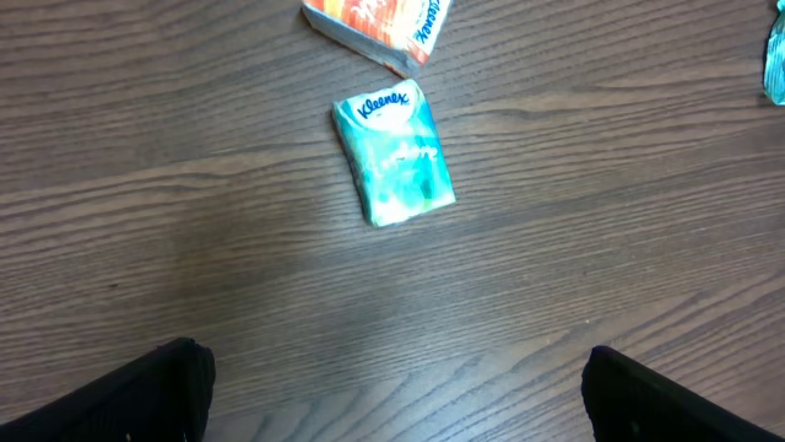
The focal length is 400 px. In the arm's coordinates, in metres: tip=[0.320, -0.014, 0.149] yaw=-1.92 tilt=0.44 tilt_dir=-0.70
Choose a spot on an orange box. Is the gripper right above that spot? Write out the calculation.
Orange box: pixel (388, 28)
Where the gripper would land: (353, 263)
Gap right in the image ≈ 0.017 m
Gap up in the image ≈ 0.133 m
Image right, in the arm's axes = (cos(yaw), sin(yaw)) = (cos(-1.92), sin(-1.92)) = (-0.342, -0.940)
Image up, in the arm's axes = (-sin(yaw), cos(yaw)) = (0.940, -0.342)
Move = gap right × image right + gap up × image up = 0.017 × (-0.342, -0.940) + 0.133 × (0.940, -0.342) = (0.119, -0.061) m
New position = tip + move = (0.320, -0.014) + (0.119, -0.061) = (0.439, -0.075) m
Length of the move = √(0.119² + (-0.061)²) = 0.134 m
Lined up (within 0.02 m)? 0.134 ≥ 0.02, so no
